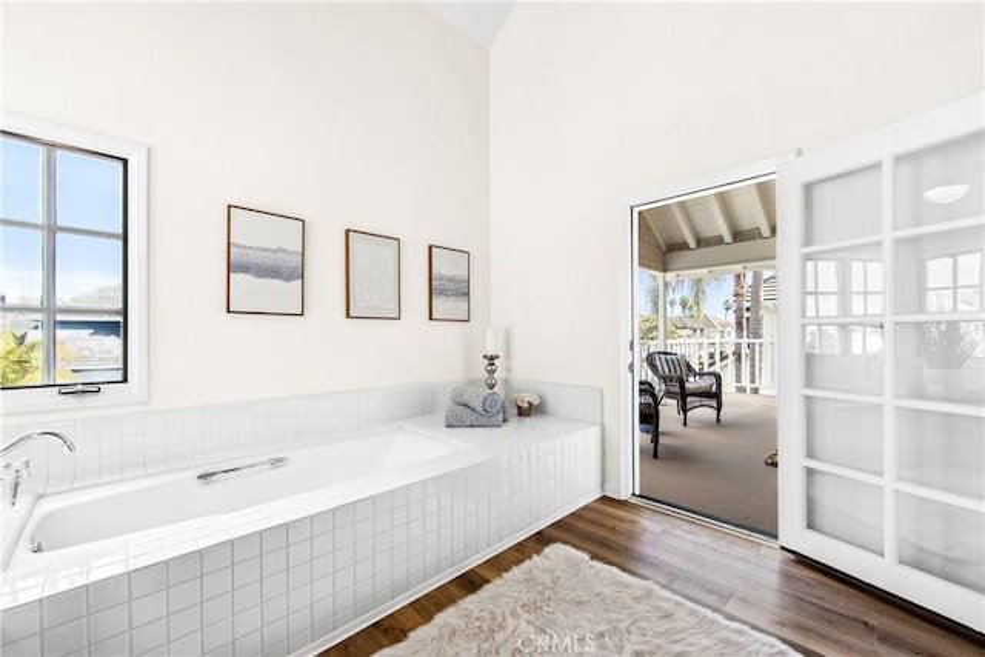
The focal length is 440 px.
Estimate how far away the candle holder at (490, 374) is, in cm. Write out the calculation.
Edge pixels: (491, 353), (492, 390)
Actual size ≈ 26.4 cm
Size in pixels = sqrt((492 - 491)^2 + (390 - 353)^2) = 37 px
Depth = focal length * actual size / size in pixels = 440 * 26.4 / 37 = 313.9 cm
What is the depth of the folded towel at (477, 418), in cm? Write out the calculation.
Edge pixels: (444, 416), (503, 416)
Actual size ≈ 37.0 cm
Size in pixels = 503 - 444 = 59 px
Depth = focal length * actual size / size in pixels = 440 * 37.0 / 59 = 275.9 cm
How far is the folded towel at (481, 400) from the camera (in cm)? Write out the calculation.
Edge pixels: (453, 390), (505, 409)
Actual size ≈ 35.2 cm
Size in pixels = sqrt((505 - 453)^2 + (409 - 390)^2) = 55 px
Depth = focal length * actual size / size in pixels = 440 * 35.2 / 55 = 281.6 cm
